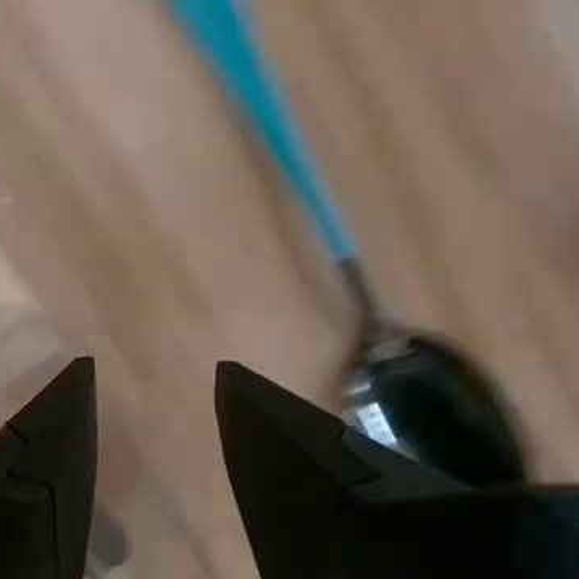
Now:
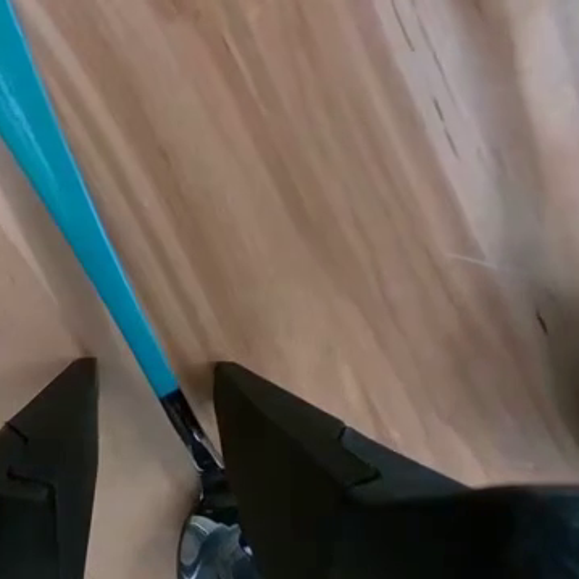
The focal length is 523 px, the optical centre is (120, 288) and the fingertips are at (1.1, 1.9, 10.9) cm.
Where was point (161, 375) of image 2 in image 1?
[341, 242]
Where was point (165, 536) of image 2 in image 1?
[332, 382]
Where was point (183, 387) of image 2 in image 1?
[354, 253]
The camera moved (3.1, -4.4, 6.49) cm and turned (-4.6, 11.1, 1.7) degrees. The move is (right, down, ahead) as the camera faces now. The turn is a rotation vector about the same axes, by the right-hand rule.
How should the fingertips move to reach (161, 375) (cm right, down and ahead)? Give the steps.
Same point in image 1: (341, 242)
Lens distortion: small
Corrected for the turn = (341, 242) rotated by (4.6, -11.1, -1.7) degrees = (229, 198)
Parallax in y = 198 - 375 = -177 px
Pixels from centre = 198 - 288 = -90 px
Depth = (focal length * move down - pixels from centre * move ahead) / parallax = (523 * (-4.4) - (-90) * 6.49) / (-177) = (-2301.2 - (-584.1)) / (-177) = -1717.1 / (-177) = 9.7 cm
Right of the camera = (x - centre x) * depth / focal length = (161 - 120) * 9.7 / 523 = 0.8 cm
Down from the camera = (y - centre y) * depth / focal length = (375 - 288) * 9.7 / 523 = 1.6 cm
Offset = (right, down, depth) - fingertips = (0.8, 1.6, 9.7) - (1.1, 1.9, 10.9) = (-0.3, -0.3, -1.2) cm
Between the fingers? yes
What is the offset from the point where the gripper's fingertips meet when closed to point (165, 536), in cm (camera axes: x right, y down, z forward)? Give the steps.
Same point in image 1: (332, 382)
Lens distortion: small
Corrected for the turn = (332, 382) rotated by (4.6, -11.1, -1.7) degrees = (222, 331)
Parallax in y = 331 - 536 = -205 px
Pixels from centre = 331 - 288 = 43 px
Depth = (focal length * move down - pixels from centre * move ahead) / parallax = (523 * (-4.4) - 43 * 6.49) / (-205) = (-2301.2 - 279.07) / (-205) = -2580.27 / (-205) = 12.6 cm
Right of the camera = (x - centre x) * depth / focal length = (165 - 120) * 12.6 / 523 = 1.1 cm
Down from the camera = (y - centre y) * depth / focal length = (536 - 288) * 12.6 / 523 = 6.0 cm
Offset = (right, down, depth) - fingertips = (1.1, 6.0, 12.6) - (1.1, 1.9, 10.9) = (0.0, 4.1, 1.7) cm
Between the fingers? no
